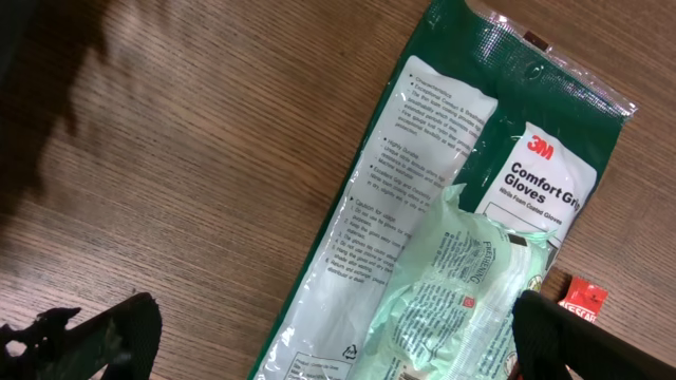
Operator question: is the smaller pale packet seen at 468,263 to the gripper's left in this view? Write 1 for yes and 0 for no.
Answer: 0
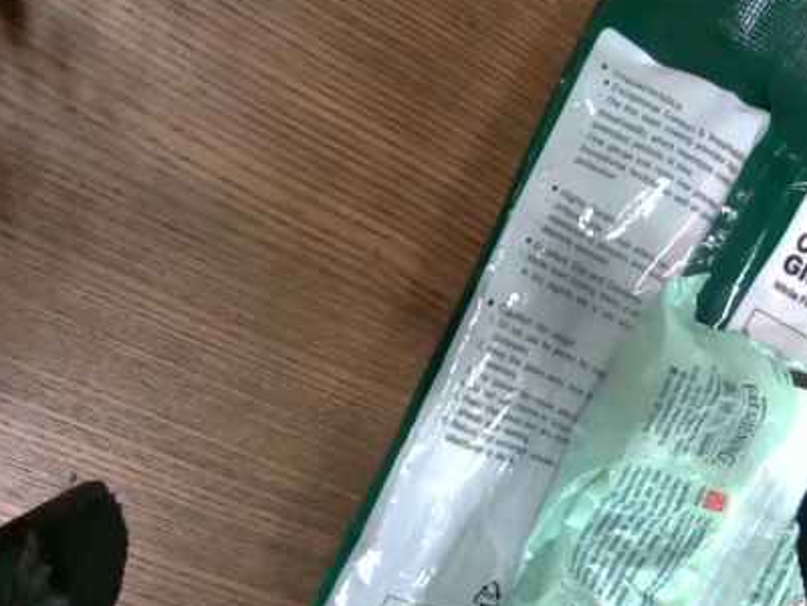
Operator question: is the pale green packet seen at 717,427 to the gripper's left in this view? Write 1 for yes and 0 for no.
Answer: 0
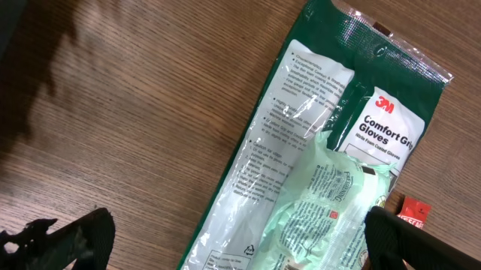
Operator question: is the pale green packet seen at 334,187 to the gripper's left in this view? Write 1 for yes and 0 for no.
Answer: 0
